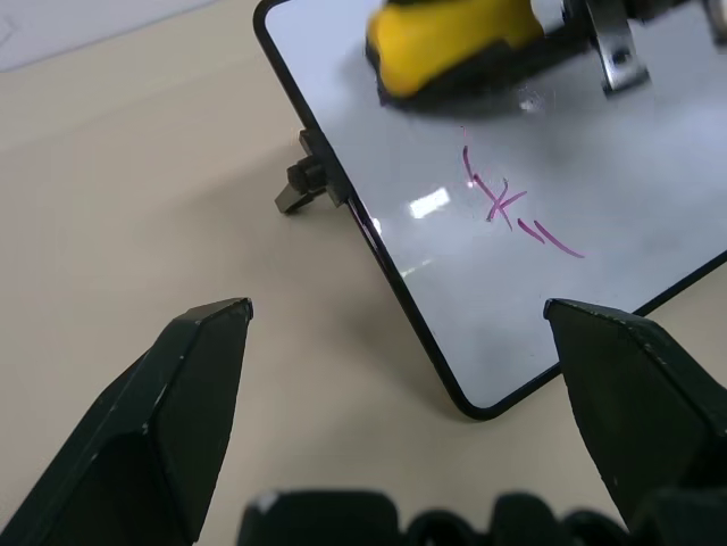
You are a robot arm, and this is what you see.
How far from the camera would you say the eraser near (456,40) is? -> Approximately 16.6 cm.
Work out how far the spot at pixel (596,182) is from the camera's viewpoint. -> Roughly 19.9 cm.
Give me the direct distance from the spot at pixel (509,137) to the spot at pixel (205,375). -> About 16.9 cm, straight-line.
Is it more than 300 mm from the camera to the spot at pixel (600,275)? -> no
